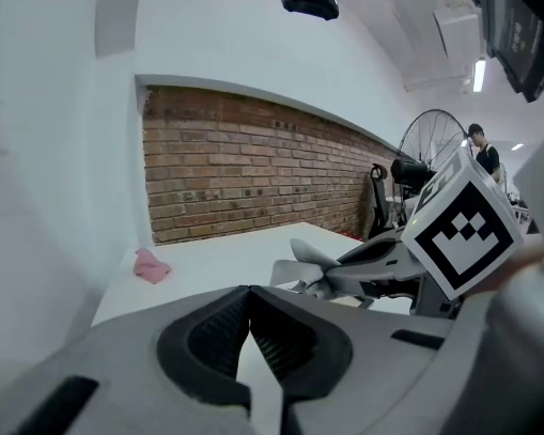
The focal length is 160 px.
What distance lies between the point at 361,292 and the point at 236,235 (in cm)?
53.3

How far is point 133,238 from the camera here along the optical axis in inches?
16.75

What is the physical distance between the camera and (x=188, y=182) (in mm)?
679

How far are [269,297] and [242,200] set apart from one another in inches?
31.36

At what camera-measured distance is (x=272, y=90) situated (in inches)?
26.40

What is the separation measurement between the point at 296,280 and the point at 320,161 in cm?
112.8

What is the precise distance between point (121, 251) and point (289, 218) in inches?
36.50

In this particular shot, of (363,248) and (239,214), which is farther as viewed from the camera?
(239,214)

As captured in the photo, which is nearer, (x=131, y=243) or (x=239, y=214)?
(x=131, y=243)

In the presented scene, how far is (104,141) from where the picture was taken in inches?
12.11

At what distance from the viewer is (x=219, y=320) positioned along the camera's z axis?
0.074m

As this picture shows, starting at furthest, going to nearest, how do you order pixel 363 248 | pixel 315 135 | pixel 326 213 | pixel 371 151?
pixel 371 151, pixel 326 213, pixel 315 135, pixel 363 248

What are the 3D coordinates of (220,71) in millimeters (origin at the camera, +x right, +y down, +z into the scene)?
(-199, -630, 512)

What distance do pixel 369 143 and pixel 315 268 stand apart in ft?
6.371

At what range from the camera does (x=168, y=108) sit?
545 mm

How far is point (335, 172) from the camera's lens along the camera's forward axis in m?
1.287

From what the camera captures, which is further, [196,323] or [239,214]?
[239,214]

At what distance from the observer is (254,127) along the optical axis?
0.817 meters

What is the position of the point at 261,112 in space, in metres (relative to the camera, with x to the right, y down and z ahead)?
(-0.047, -0.602, 0.819)

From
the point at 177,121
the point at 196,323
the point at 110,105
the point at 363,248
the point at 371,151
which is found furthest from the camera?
the point at 371,151

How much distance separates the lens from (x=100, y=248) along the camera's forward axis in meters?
0.357

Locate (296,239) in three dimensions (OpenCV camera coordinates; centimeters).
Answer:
(3.4, 3.1, 22.1)

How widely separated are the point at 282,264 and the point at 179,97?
83.6 centimetres
